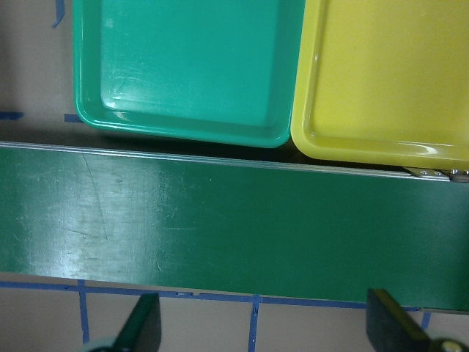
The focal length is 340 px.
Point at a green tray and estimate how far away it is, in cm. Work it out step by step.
Location: (202, 70)
Endpoints: (75, 73), (295, 73)
Span in pixels = 295 - 75 = 220 px
Physical span ≈ 24.4 cm
Depth = focal length · physical span / span in pixels = 340 · 24.4 / 220 = 37.7 cm
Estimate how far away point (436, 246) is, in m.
0.363
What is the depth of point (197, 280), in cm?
38.4
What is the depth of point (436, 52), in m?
0.377
